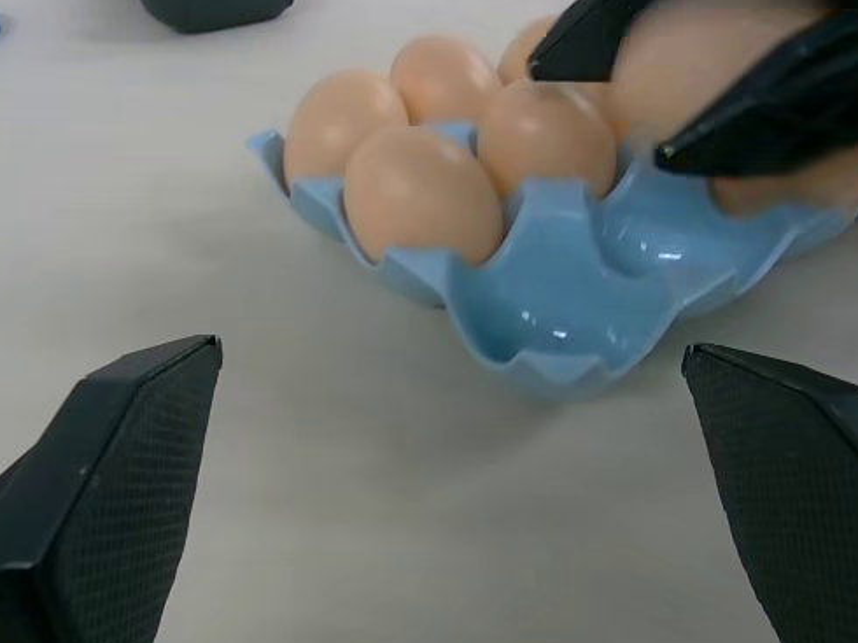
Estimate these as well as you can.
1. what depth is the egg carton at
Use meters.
0.157 m
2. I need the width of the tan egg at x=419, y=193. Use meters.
0.036 m
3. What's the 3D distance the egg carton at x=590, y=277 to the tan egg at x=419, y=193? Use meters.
0.043 m
